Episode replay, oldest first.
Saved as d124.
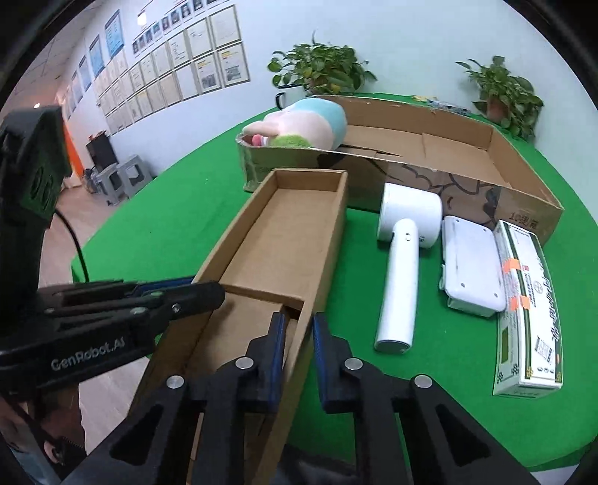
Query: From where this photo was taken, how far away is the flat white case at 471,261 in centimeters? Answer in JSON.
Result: {"value_cm": 17.1}
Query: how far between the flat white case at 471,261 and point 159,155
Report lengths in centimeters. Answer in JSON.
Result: {"value_cm": 283.9}
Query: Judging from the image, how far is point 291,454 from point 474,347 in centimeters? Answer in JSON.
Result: {"value_cm": 16.7}
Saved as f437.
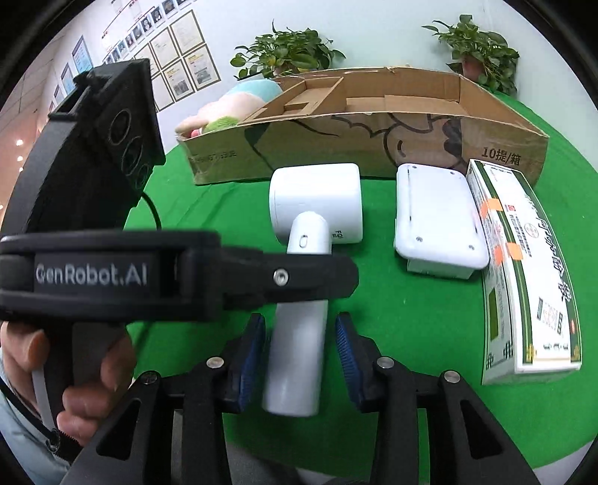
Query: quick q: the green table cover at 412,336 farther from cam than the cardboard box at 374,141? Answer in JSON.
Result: {"value": false}
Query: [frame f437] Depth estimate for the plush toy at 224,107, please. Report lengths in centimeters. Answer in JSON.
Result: {"value_cm": 22.9}
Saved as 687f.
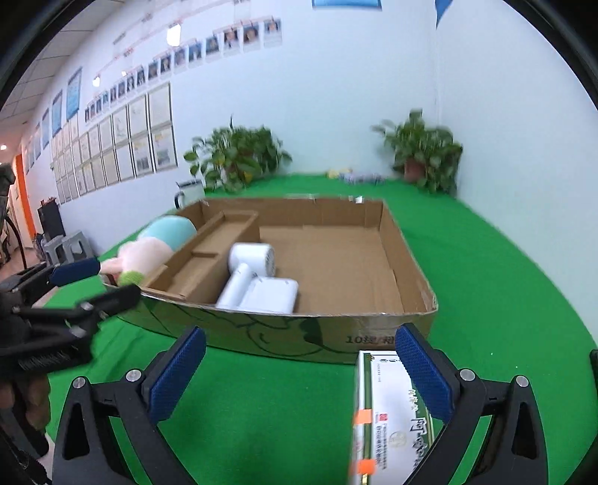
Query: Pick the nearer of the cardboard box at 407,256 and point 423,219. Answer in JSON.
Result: {"value": "cardboard box at 407,256"}
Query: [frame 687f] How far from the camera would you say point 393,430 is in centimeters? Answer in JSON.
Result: {"value_cm": 12.0}
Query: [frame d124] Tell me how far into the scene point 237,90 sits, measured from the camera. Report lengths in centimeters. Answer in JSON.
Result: {"value_cm": 124.5}
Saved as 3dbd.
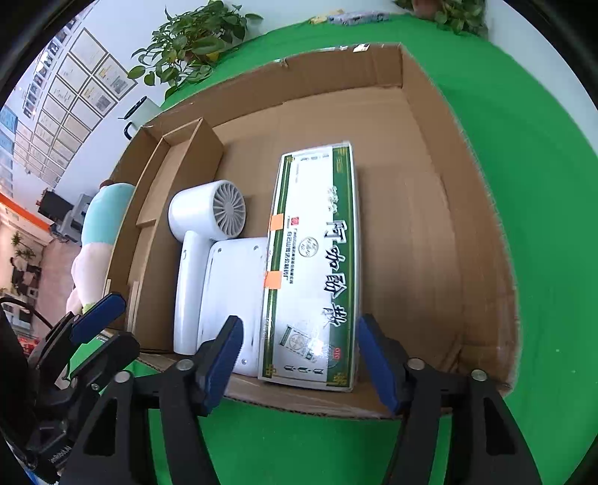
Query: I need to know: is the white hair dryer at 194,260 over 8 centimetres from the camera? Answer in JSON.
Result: {"value": true}
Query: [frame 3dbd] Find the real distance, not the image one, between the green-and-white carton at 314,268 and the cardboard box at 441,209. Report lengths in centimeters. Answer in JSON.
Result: {"value_cm": 11.7}
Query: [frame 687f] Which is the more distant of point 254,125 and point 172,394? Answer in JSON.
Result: {"value": "point 254,125"}
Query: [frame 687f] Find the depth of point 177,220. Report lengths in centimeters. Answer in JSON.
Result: {"value_cm": 32.2}
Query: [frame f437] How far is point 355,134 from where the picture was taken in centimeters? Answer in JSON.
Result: {"value_cm": 16.2}
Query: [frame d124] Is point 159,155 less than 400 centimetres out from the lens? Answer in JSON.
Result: {"value": true}
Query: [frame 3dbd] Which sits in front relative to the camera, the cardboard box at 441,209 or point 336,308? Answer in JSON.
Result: {"value": "point 336,308"}
